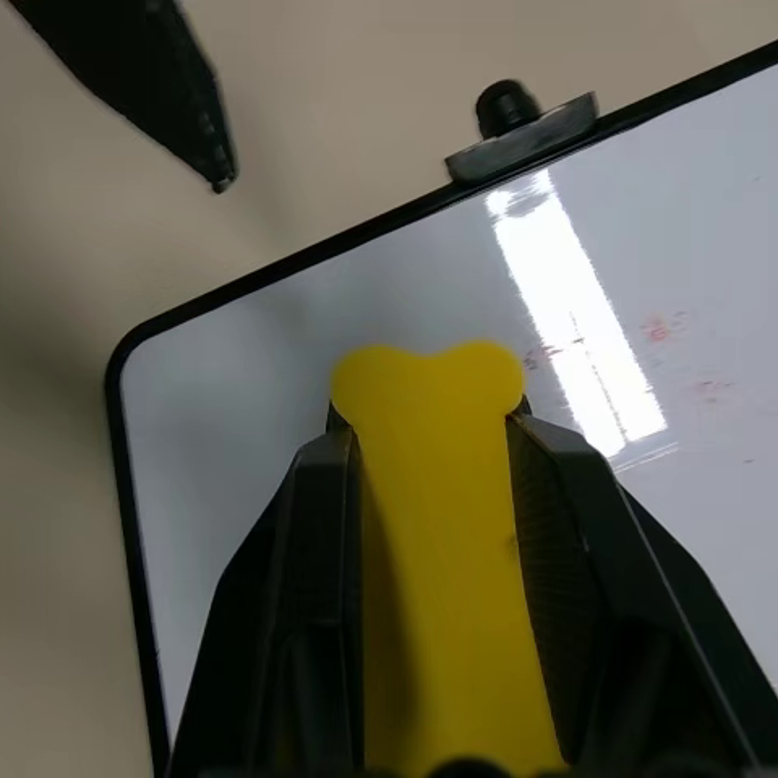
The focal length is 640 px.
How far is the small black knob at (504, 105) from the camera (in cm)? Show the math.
True size ≈ 1.1 cm
Edge pixels: (479, 117), (531, 94)
Size in the image = √((531 - 479)² + (117 - 94)²) = 57 px
Distance from the camera = focal length × true size / size in the image = 640 × 1.1 / 57 = 12.4 cm
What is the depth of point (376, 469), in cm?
9.8
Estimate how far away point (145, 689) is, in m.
0.12
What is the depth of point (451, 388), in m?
0.10
